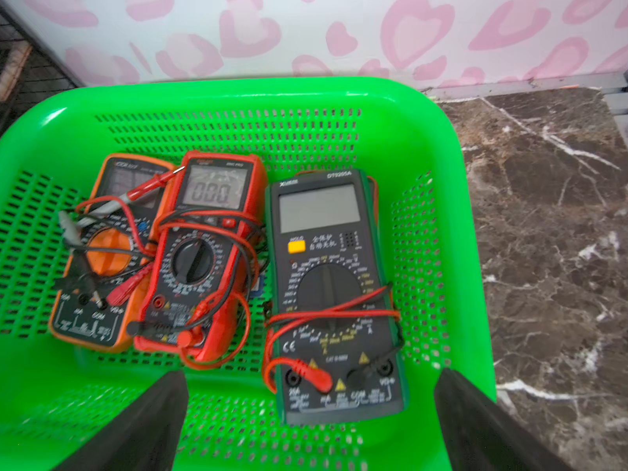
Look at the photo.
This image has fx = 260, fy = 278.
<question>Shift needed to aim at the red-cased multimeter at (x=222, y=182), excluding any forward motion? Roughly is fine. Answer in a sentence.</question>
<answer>The planar move that aligns the end effector with the red-cased multimeter at (x=222, y=182) is 0.08 m to the left and 0.02 m up.</answer>
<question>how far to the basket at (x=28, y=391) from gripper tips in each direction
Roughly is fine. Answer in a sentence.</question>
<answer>To touch the basket at (x=28, y=391), the robot must shift its gripper 0.22 m to the left, 0.11 m down and 0.07 m forward.</answer>
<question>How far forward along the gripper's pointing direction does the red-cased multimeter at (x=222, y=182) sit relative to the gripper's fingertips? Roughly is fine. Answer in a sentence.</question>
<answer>Moving straight along its axis, the tool tip reaches the level of the red-cased multimeter at (x=222, y=182) after 0.17 m.</answer>
